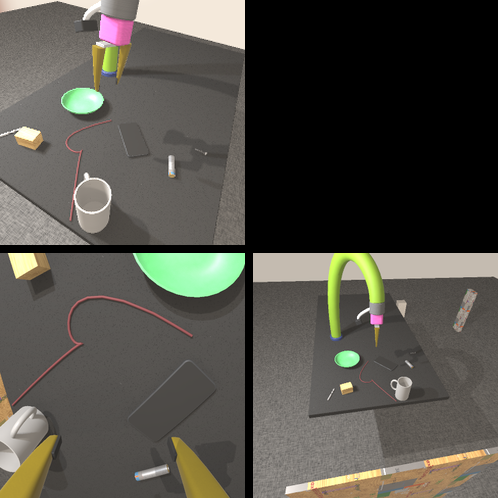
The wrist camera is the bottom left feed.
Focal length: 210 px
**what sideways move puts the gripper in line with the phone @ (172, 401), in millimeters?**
87 millimeters right or so.

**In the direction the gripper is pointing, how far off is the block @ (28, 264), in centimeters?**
17.7 centimeters from the fingertips.

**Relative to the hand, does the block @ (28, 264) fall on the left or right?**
That's left.

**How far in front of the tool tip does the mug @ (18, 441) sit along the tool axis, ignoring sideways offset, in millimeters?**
About 135 millimeters along the axis.

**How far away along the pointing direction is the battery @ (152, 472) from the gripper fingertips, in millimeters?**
About 172 millimeters, forward only.

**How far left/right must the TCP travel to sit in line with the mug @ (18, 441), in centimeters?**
15.1 centimeters left or so.

